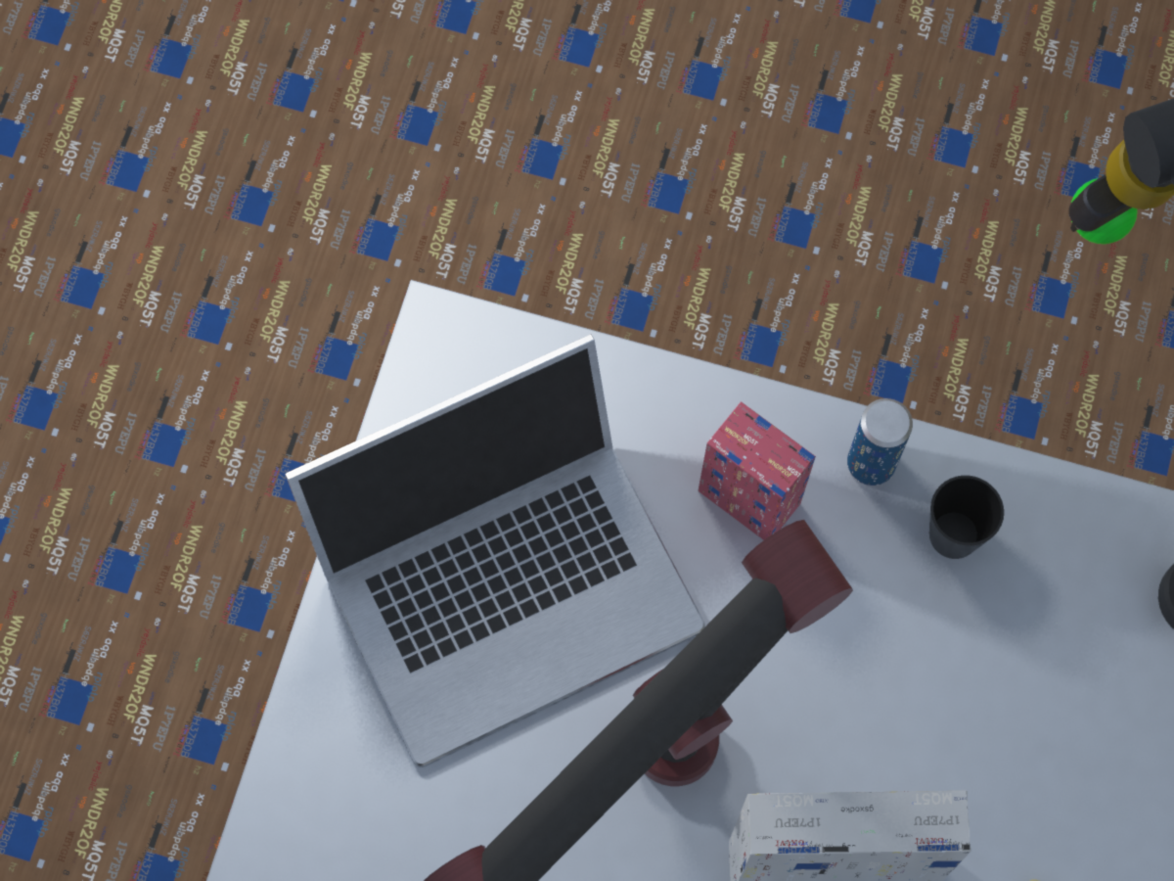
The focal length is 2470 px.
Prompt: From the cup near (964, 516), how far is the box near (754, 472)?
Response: 0.9 feet

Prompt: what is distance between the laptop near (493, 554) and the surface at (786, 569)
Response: 1.8 feet

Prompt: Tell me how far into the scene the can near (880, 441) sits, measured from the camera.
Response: 8.3 feet

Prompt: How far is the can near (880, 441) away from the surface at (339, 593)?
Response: 1.9 feet

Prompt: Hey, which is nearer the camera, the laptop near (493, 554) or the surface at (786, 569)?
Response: The surface at (786, 569)

